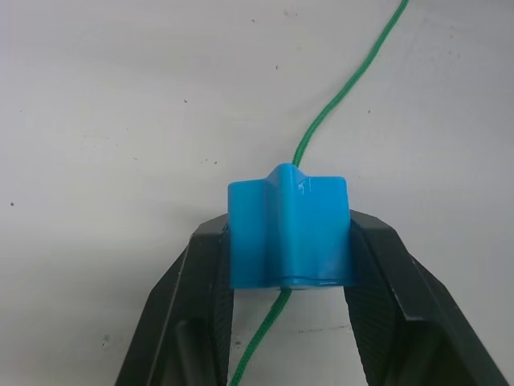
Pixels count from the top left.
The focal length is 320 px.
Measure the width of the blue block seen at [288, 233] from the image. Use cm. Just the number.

3.2

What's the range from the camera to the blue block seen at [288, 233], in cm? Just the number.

7.6

